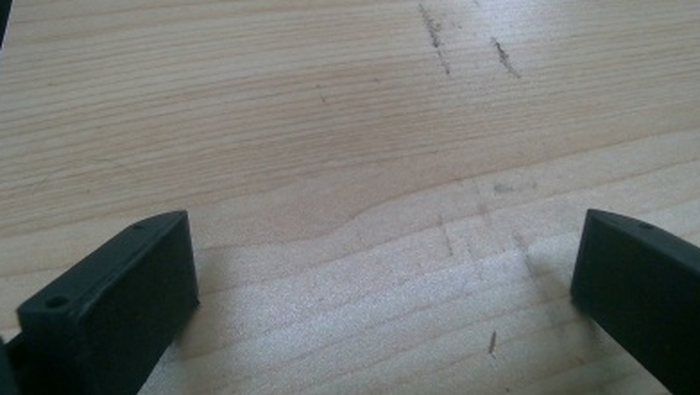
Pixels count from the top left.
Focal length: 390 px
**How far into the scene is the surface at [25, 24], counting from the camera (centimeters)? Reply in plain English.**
I'd estimate 14.1 cm.

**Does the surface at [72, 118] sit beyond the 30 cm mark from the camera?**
nope

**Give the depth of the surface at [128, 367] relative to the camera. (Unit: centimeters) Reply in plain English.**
Somewhere near 6.2 cm.

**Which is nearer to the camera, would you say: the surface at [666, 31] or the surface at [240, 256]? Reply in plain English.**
The surface at [240, 256], it seems.

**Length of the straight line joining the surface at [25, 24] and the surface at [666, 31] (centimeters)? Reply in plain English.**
It's about 23.3 cm.

